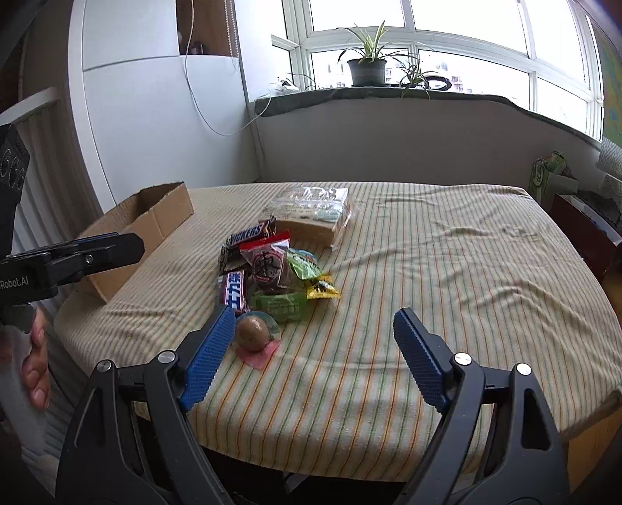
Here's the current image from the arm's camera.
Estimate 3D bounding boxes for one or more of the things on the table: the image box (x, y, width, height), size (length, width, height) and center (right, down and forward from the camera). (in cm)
1. green snack packet: [250, 291, 57, 31]; [4.6, 1.7, 1.7]; [-2.7, 4.7, 19.4] cm

